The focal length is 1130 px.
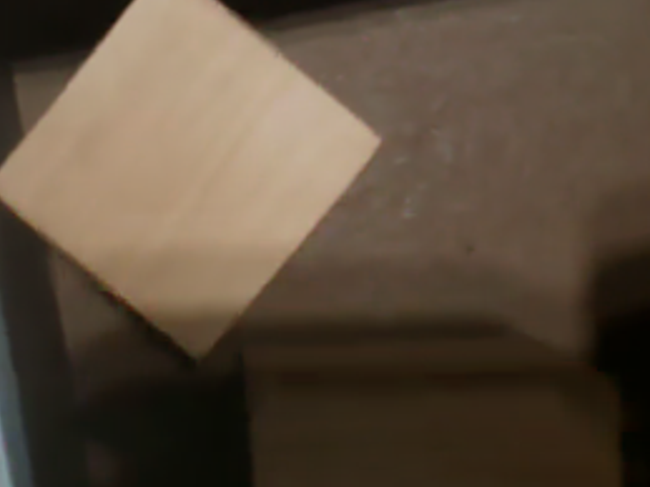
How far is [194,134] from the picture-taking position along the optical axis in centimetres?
19.1

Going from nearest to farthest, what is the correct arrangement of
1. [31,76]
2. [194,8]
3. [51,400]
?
[194,8] → [51,400] → [31,76]

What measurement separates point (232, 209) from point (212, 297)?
0.050 feet

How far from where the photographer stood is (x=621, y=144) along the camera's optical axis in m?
0.251

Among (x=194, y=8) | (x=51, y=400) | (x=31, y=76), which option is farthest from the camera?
(x=31, y=76)

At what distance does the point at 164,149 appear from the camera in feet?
0.627

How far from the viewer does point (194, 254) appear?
19.2 centimetres

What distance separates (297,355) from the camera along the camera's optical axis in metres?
0.246

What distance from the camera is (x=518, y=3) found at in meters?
0.247

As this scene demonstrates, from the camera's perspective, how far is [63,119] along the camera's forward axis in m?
0.191

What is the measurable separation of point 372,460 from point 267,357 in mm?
32

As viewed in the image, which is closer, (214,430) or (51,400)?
(51,400)

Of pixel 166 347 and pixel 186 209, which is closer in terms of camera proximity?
pixel 186 209

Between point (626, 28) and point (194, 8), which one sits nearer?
point (194, 8)

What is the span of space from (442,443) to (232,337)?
0.168 ft

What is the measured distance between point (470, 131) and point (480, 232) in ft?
0.071

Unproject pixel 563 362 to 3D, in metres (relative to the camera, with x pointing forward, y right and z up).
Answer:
(0.252, 0.051, -0.026)

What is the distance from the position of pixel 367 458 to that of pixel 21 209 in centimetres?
9.9

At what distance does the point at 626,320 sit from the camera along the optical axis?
25.3cm

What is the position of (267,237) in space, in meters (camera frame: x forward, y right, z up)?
(0.192, -0.010, 0.001)

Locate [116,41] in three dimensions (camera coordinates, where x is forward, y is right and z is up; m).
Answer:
(0.191, -0.035, 0.034)

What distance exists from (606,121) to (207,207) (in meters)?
0.100

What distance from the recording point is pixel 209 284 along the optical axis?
19.2cm
